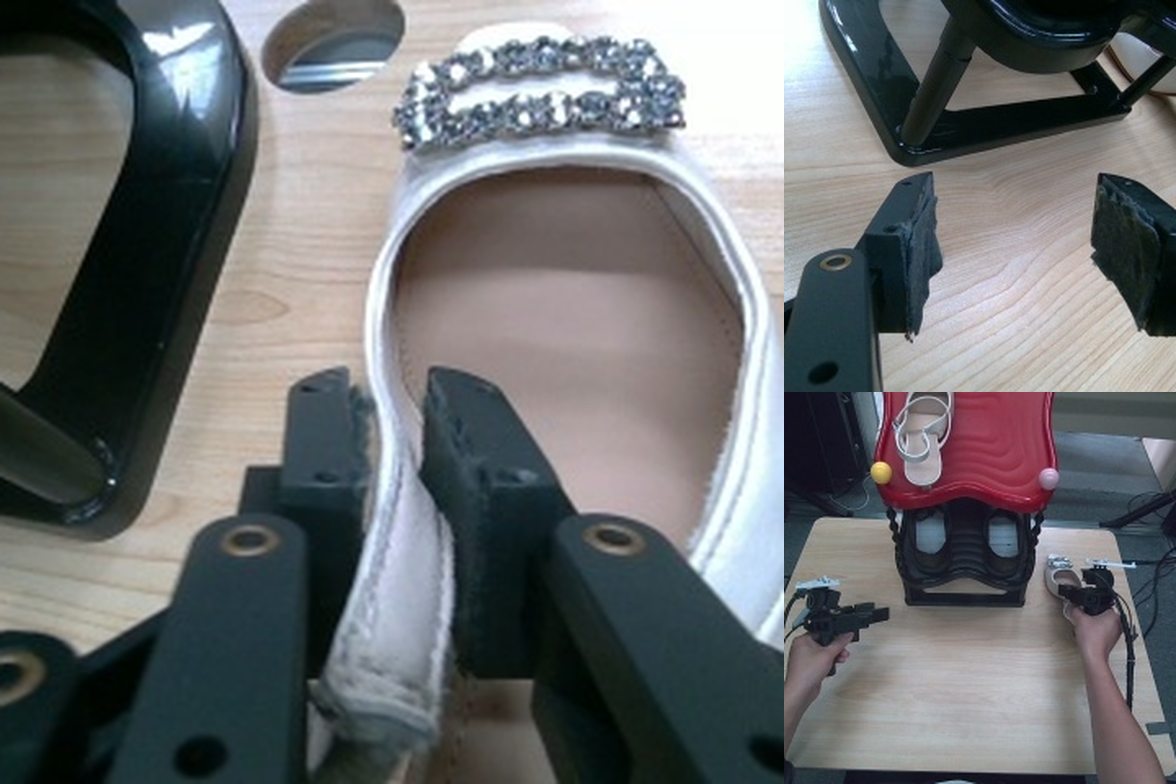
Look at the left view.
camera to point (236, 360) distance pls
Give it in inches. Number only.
7.4
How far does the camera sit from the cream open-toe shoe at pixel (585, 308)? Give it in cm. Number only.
17.2
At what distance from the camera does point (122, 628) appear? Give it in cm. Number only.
16.1
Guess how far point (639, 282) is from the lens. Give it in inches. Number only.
6.7
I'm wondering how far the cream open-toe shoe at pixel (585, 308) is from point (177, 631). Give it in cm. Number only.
13.7
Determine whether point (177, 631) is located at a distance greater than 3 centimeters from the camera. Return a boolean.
true
